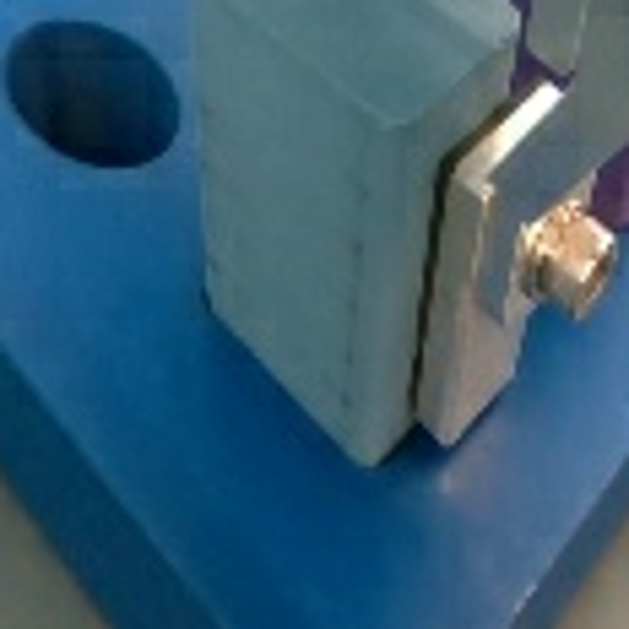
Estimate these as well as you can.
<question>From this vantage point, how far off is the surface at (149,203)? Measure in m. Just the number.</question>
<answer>0.17</answer>
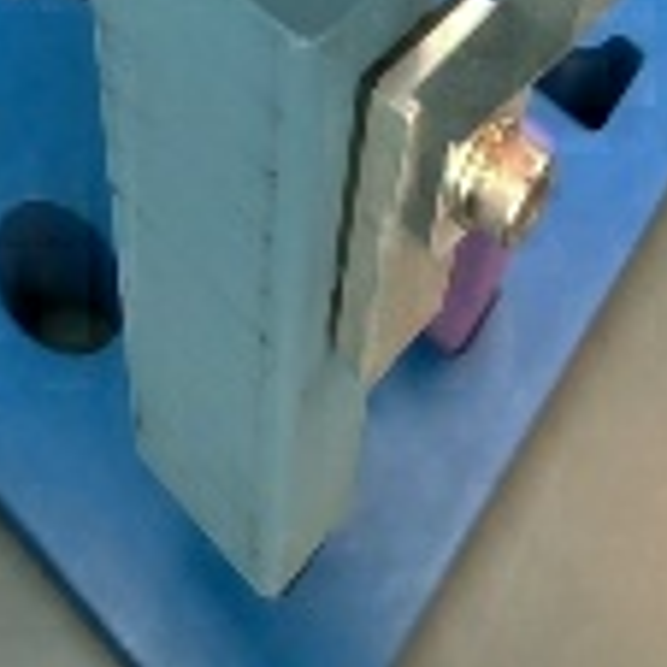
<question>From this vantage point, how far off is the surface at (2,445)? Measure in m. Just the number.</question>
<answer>0.23</answer>
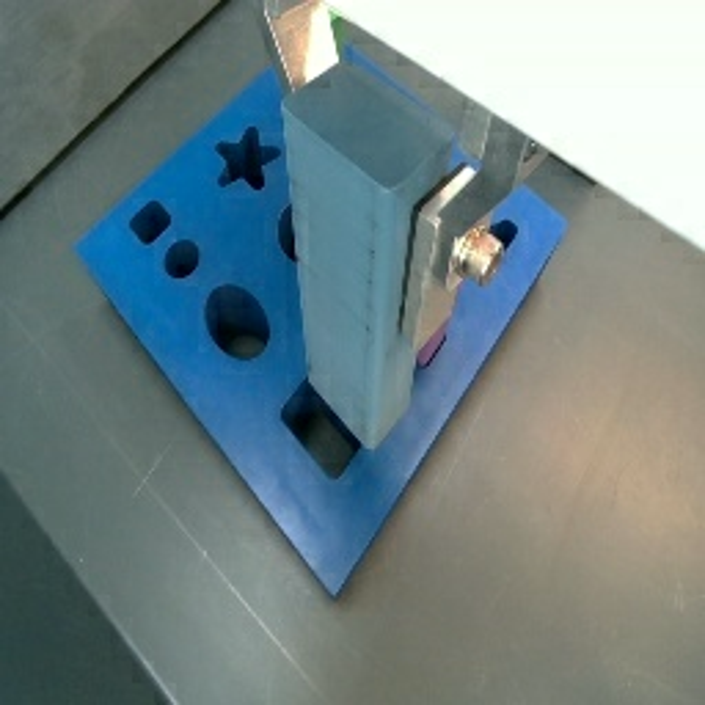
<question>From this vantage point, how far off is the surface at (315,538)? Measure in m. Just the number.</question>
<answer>0.22</answer>
